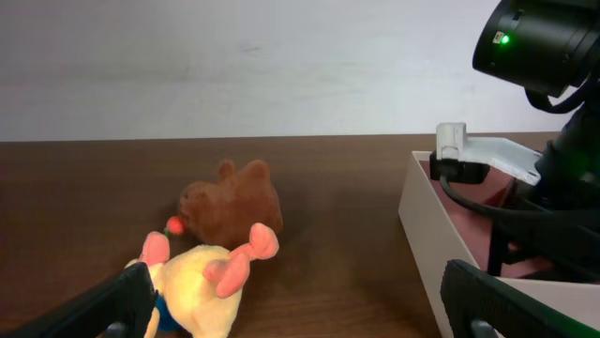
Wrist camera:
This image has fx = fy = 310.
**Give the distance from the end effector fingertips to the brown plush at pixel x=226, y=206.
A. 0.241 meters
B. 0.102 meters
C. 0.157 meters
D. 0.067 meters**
A

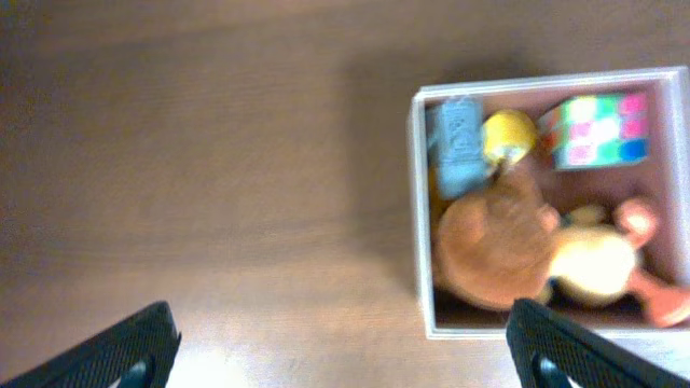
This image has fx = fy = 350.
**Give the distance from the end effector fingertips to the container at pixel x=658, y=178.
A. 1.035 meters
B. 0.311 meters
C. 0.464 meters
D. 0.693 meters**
B

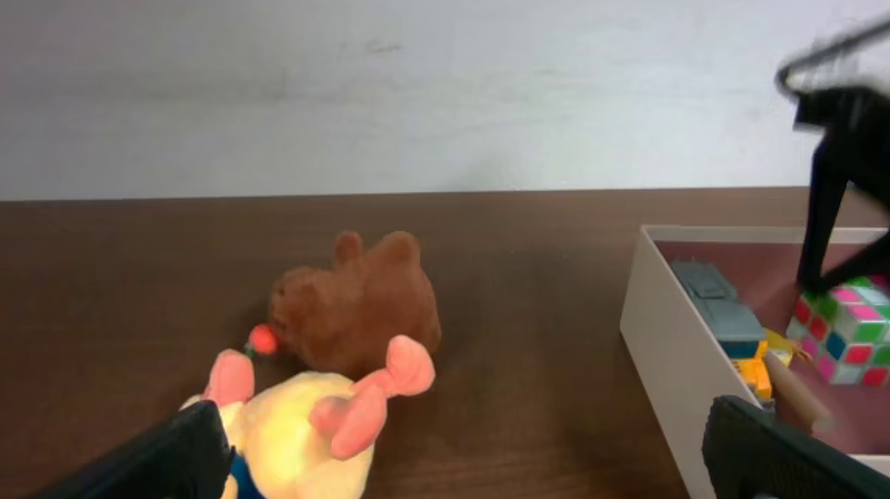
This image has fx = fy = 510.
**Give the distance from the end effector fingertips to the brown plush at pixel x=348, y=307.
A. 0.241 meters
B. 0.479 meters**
A

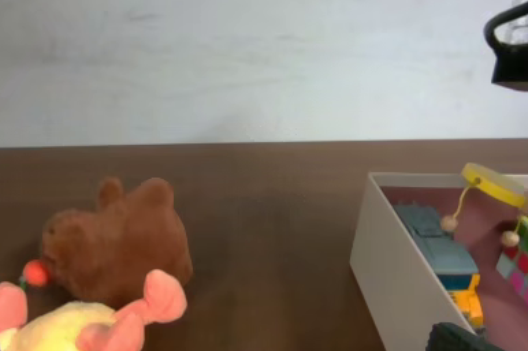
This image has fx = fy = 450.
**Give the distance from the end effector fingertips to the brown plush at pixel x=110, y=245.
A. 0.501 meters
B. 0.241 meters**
B

